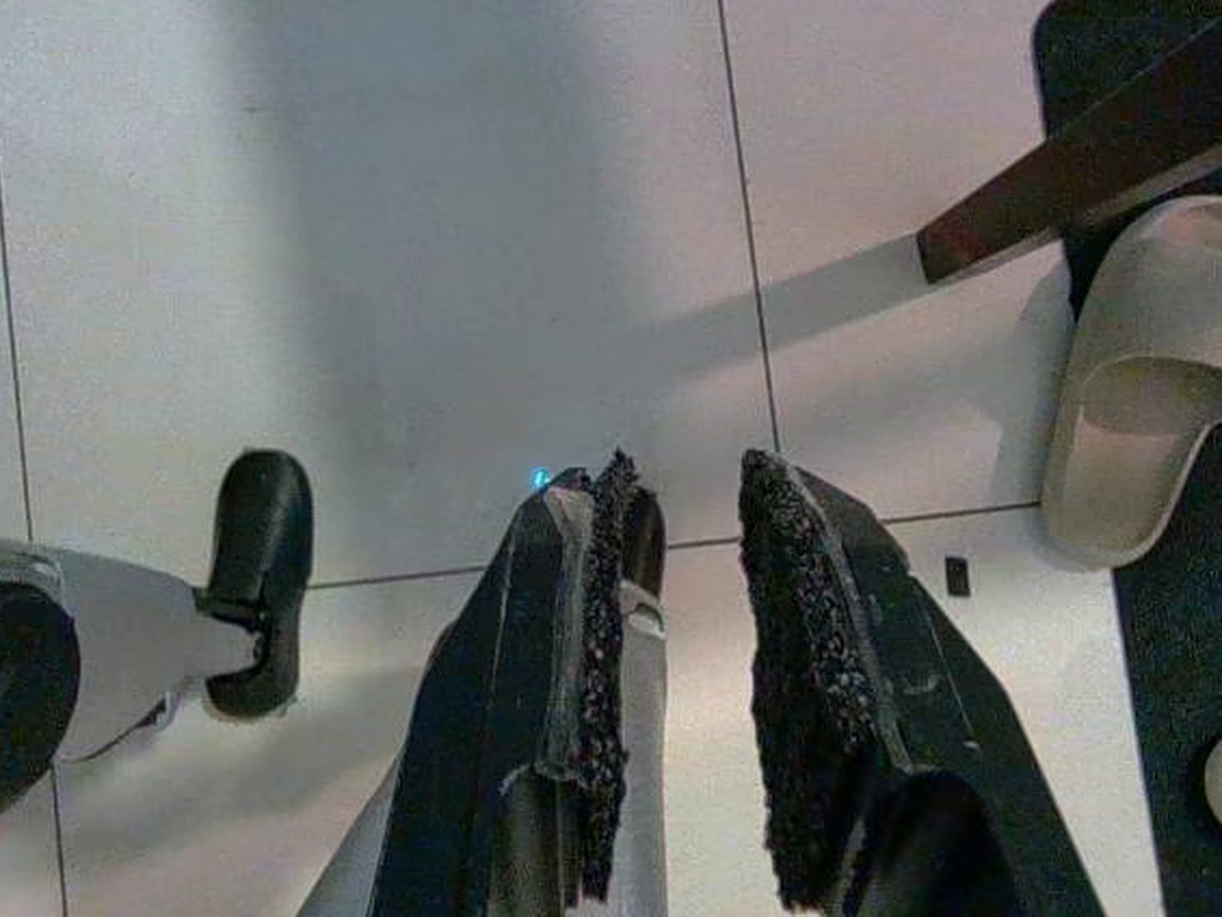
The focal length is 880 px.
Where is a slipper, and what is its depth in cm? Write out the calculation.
Pixel: (1151, 375)
Opposite edges: (1115, 565), (1208, 196)
Size in pixels = √((1208 - 1115)² + (565 - 196)²) = 381 px
Actual size ≈ 25.5 cm
Depth = focal length × actual size / size in pixels = 880 × 25.5 / 381 = 58.9 cm
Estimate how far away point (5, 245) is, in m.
0.675
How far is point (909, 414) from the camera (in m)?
0.630
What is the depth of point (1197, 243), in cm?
55.9
